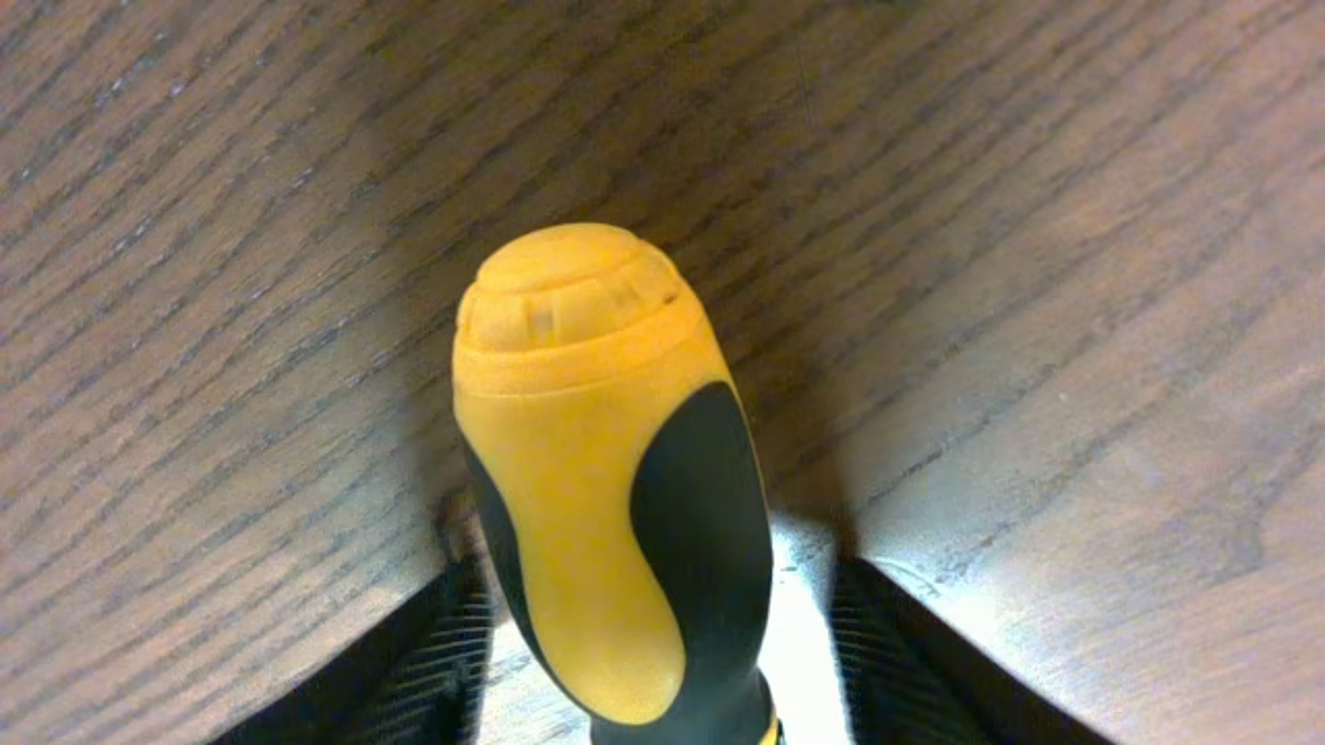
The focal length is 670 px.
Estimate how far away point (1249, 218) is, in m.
0.078
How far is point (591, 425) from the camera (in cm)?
6.2
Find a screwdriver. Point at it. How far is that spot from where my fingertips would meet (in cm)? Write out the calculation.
Where the fingertips would meet: pixel (654, 616), depth ≈ 9.5 cm
Screwdriver: pixel (609, 452), depth ≈ 6.3 cm
Ahead = object depth − fingertip depth = 6.3 − 9.5 = -3.2 cm
Right of the fingertips ≈ -0.4 cm
Down from the fingertips ≈ -2.7 cm
Total distance = √(ahead² + right² + down²) = √((-3.2)² + (-0.4)² + (-2.7)²) = 4.2 cm
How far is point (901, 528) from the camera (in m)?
0.093
